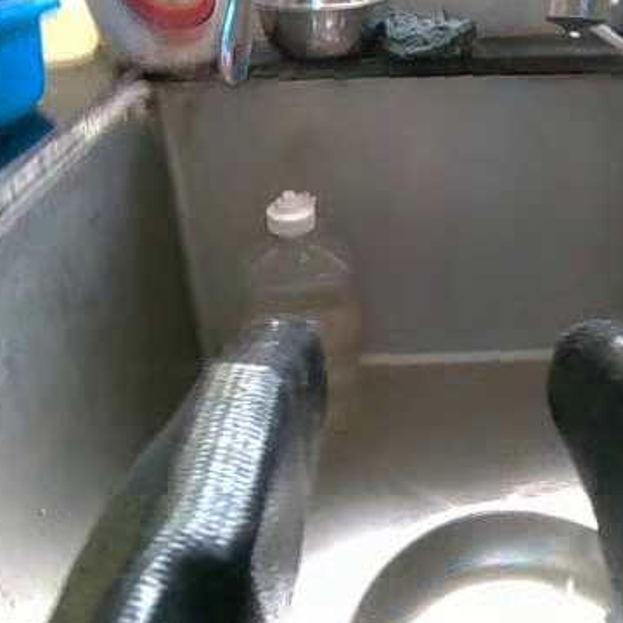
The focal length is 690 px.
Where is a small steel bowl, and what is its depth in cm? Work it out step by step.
Location: (317, 23)
Opposite edges: (263, 24), (379, 24)
Span in pixels = 379 - 263 = 116 px
Actual span ≈ 7.2 cm
Distance from the camera = focal length · actual span / span in pixels = 690 · 7.2 / 116 = 42.8 cm
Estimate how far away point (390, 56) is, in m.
0.429
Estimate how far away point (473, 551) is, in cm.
36.6
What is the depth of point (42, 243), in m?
0.279
